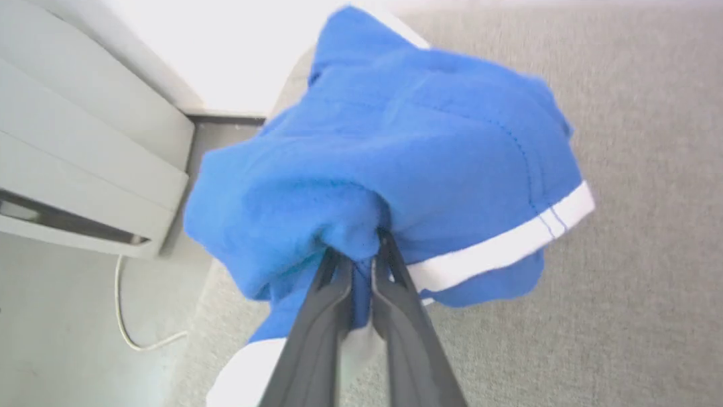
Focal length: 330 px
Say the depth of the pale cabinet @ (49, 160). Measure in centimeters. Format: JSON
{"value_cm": 50.1}
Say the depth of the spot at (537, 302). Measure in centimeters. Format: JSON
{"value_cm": 16.5}
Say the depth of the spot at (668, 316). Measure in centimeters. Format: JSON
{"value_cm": 14.5}
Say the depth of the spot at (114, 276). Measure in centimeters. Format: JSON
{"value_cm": 71.9}
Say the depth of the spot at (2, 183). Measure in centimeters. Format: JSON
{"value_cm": 45.9}
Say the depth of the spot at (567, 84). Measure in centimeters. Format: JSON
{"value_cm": 21.0}
